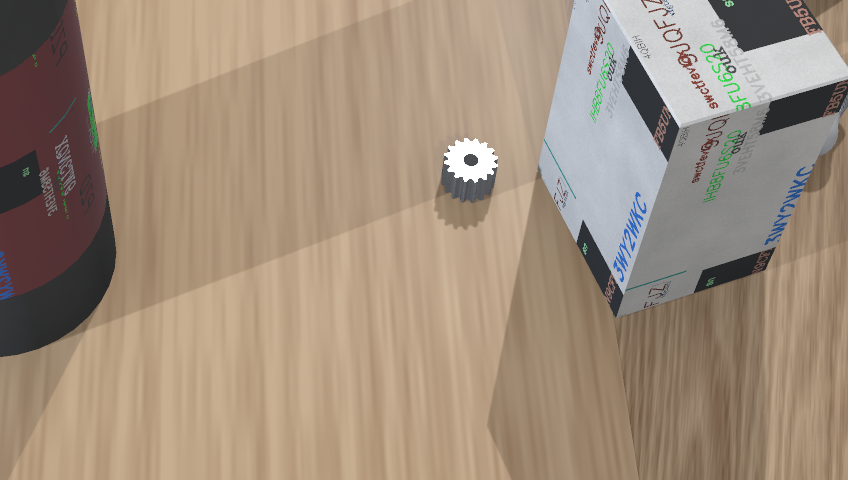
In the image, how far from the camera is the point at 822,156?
2.214ft

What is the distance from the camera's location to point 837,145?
0.679m

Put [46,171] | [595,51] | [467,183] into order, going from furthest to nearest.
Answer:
1. [467,183]
2. [595,51]
3. [46,171]

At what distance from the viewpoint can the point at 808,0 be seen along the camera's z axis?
723 mm

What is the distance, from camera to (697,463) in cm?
59.1

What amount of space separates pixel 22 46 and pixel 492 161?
227mm

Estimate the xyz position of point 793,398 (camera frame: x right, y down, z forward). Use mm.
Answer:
(141, 60, 609)

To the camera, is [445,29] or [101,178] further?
[445,29]

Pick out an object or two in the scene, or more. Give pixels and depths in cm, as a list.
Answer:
- gear (469, 170): 63.9 cm

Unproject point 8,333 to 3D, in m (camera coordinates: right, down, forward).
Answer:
(-0.152, 0.034, 0.583)

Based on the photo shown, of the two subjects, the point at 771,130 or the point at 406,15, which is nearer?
the point at 771,130

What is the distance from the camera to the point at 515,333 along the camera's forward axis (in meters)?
0.616

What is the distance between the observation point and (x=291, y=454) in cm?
58.2

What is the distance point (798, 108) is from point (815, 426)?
133mm

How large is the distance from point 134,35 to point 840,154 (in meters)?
0.305

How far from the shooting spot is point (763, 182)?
1.889ft

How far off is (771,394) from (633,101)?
137mm

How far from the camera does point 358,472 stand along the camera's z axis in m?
0.580
